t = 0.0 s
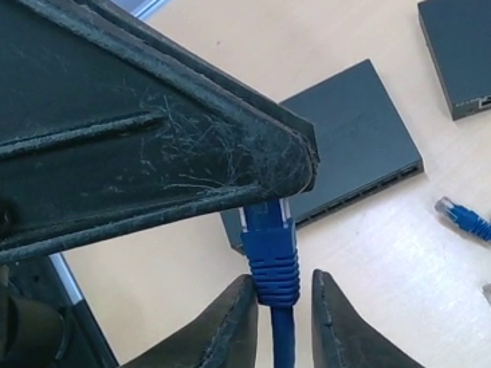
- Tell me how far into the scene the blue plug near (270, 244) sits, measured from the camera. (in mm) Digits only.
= 132
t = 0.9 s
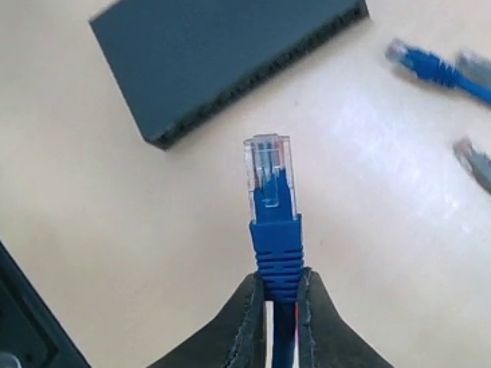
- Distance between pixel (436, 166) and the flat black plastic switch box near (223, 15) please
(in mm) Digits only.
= 157
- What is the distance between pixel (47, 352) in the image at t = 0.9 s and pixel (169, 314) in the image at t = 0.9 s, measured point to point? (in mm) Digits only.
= 89
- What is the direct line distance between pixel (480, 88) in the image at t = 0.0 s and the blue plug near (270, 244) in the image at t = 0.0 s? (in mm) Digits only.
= 304
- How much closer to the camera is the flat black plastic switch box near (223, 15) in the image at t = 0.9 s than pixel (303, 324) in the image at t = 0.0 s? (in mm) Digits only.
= 51
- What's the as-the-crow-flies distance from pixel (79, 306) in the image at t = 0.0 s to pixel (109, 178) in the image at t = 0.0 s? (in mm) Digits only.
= 366
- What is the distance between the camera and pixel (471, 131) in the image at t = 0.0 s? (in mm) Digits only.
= 390
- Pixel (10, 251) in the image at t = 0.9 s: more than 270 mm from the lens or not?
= yes
